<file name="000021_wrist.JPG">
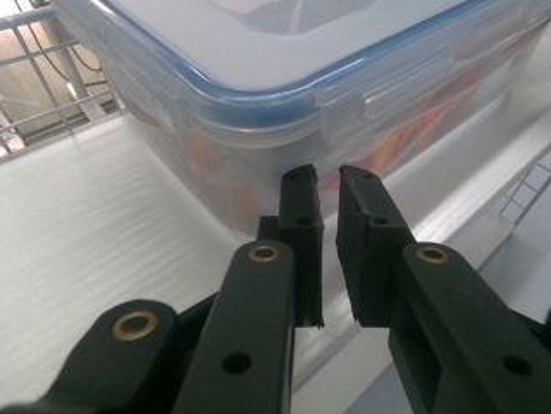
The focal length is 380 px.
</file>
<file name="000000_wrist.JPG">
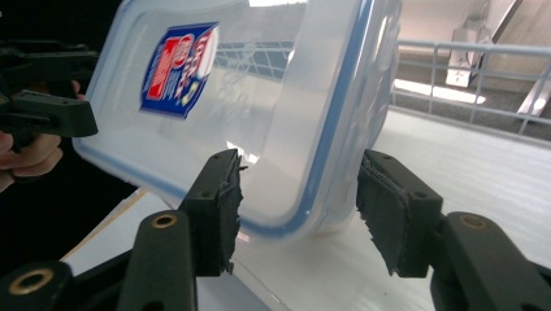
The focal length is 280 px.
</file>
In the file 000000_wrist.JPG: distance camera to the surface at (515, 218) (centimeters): 31.8
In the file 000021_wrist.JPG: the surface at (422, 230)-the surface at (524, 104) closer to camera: surface at (422, 230)
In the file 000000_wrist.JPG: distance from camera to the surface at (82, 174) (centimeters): 112.1
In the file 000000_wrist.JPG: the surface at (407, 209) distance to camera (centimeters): 6.9
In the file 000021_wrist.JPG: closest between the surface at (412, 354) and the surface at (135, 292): surface at (412, 354)
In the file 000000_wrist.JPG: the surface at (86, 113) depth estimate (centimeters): 17.6
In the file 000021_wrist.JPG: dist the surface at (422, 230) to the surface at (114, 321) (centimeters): 10.9
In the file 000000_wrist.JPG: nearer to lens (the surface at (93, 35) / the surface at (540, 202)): surface at (540, 202)
